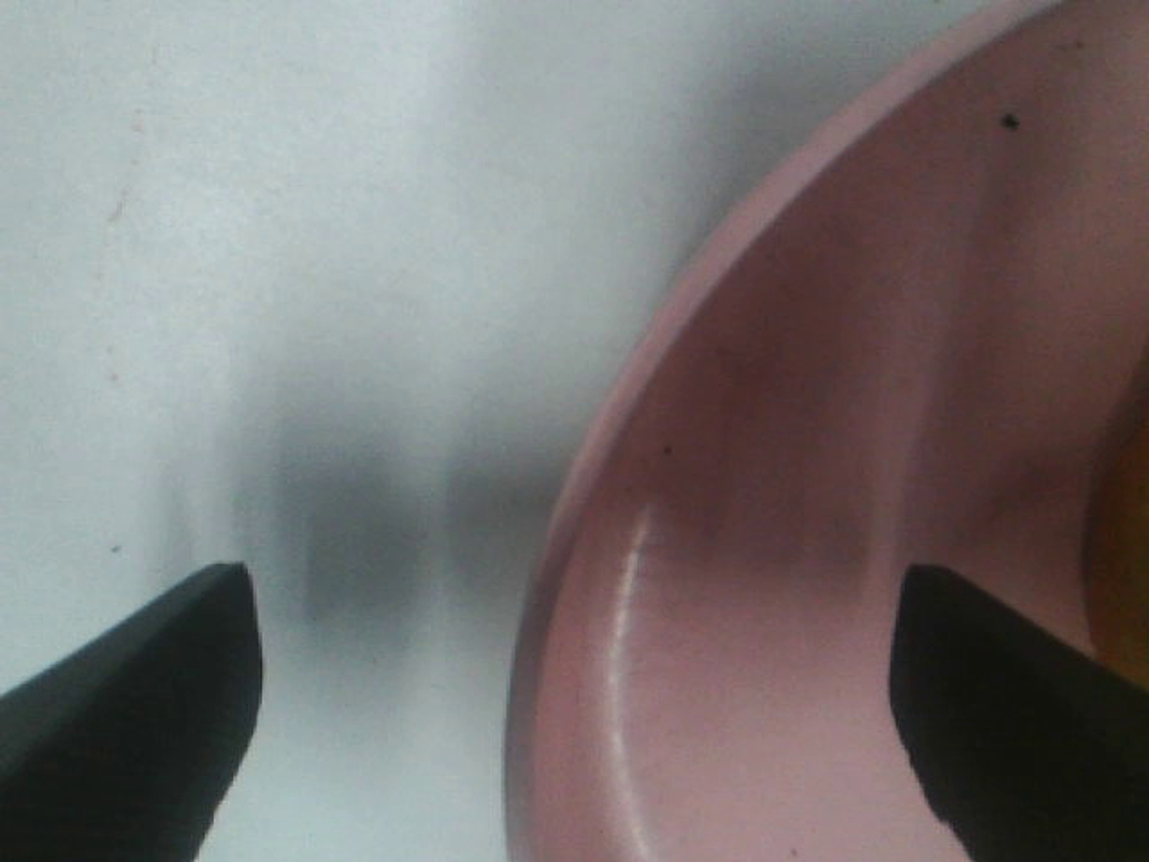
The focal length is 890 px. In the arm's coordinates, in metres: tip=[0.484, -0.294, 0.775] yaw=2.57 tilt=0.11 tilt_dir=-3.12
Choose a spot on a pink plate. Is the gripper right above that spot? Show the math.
Pink plate: pixel (808, 541)
Spot straight below the gripper: (567, 589)
Error right in the picture ≈ 0.037 m
Error up in the picture ≈ 0.006 m
Picture right, in the arm's axes = (cos(yaw), sin(yaw)) = (cos(2.57), sin(2.57)) = (-0.841, 0.541)
Picture up, in the arm's axes = (-sin(yaw), cos(yaw)) = (-0.541, -0.841)
Move = error right × picture right + error up × picture up = 0.037 × (-0.841, 0.541) + 0.006 × (-0.541, -0.841) = (-0.034, 0.015) m
Target = tip + move = (0.484, -0.294) + (-0.034, 0.015) = (0.450, -0.279) m
Distance to move = √((-0.034)² + 0.015²) = 0.037 m
Lined up (within 0.02 m)? 0.037 ≥ 0.02, so no
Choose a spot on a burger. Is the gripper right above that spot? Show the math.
Burger: pixel (1130, 541)
Spot straight below the gripper: (567, 589)
Error right in the picture ≈ 0.076 m
Error up in the picture ≈ 0.011 m
Picture right, in the arm's axes = (cos(yaw), sin(yaw)) = (cos(2.57), sin(2.57)) = (-0.841, 0.541)
Picture up, in the arm's axes = (-sin(yaw), cos(yaw)) = (-0.541, -0.841)
Move = error right × picture right + error up × picture up = 0.076 × (-0.841, 0.541) + 0.011 × (-0.541, -0.841) = (-0.070, 0.032) m
Target = tip + move = (0.484, -0.294) + (-0.070, 0.032) = (0.414, -0.262) m
Distance to move = √((-0.070)² + 0.032²) = 0.077 m
Lined up (within 0.02 m)? 0.077 ≥ 0.02, so no
